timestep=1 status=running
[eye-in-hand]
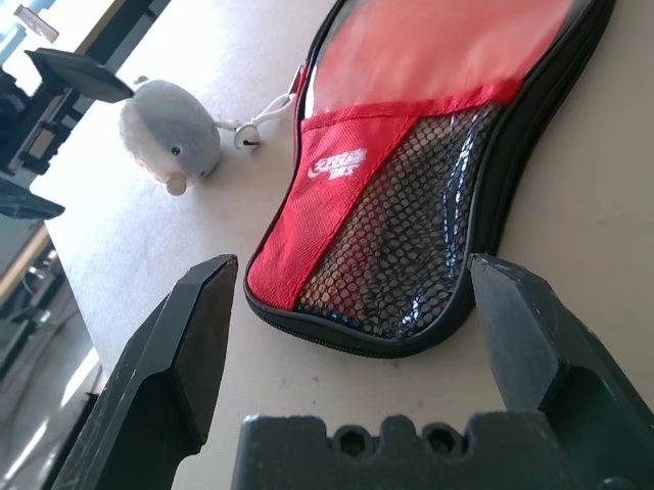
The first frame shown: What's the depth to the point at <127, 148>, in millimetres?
285
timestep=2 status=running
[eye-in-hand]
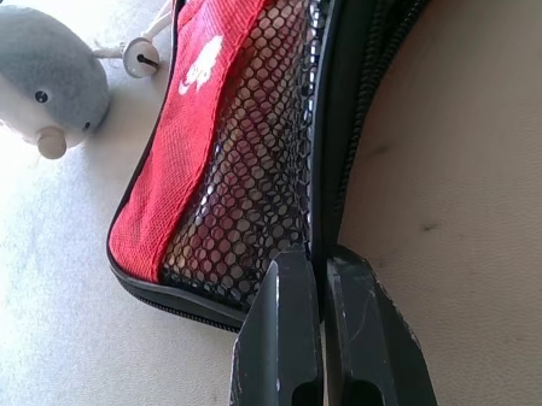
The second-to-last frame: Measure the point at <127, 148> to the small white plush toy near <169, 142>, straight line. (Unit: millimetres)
31
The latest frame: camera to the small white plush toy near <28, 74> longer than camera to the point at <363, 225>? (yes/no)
yes
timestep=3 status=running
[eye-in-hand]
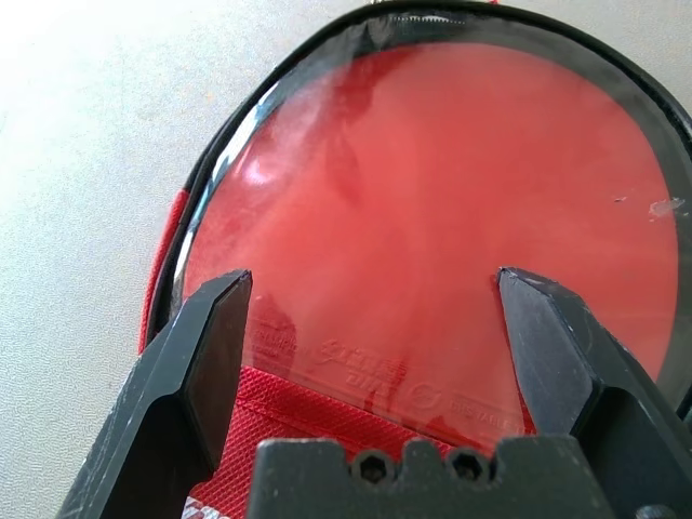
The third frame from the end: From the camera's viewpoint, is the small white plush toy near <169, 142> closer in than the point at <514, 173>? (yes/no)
no
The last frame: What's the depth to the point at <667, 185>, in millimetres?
133
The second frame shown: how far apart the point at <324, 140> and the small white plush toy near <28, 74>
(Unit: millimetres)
204
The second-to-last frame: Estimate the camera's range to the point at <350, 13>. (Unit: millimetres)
113
